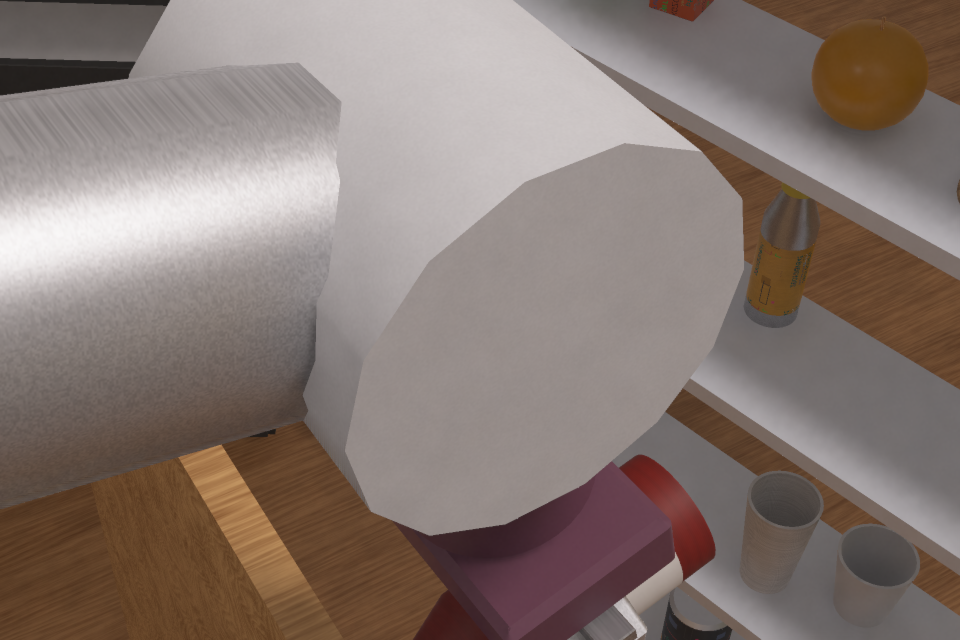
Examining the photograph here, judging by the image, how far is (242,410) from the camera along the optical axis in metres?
0.28

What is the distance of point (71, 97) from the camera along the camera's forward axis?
0.27 m

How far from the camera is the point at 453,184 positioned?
26.4cm

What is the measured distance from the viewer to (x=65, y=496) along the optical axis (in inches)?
68.74

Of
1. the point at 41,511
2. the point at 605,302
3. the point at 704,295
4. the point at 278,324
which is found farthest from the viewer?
the point at 41,511

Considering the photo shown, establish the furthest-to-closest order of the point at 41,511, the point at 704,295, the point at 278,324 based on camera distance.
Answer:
the point at 41,511 > the point at 704,295 > the point at 278,324

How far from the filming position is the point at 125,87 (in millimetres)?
275

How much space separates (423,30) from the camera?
29.6cm

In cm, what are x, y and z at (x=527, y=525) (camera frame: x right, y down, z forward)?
(1.3, 5.7, 38.8)

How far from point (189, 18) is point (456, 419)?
4.43 inches

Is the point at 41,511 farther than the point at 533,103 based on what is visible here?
Yes

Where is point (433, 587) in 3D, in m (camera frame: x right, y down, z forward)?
(-0.056, 0.320, 1.663)

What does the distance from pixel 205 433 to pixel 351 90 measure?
0.08 meters

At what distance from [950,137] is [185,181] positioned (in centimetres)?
87.5

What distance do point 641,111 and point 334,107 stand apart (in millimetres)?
64

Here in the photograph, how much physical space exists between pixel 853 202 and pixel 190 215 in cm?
78.1

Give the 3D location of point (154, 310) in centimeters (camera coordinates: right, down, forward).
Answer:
(-6.0, -0.2, 25.4)

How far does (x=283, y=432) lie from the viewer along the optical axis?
1.84 meters

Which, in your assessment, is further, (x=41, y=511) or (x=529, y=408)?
(x=41, y=511)

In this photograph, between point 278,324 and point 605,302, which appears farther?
point 605,302

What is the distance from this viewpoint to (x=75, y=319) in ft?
0.81

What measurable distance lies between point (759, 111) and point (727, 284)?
75.7 cm

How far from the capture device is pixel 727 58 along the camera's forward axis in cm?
109.9
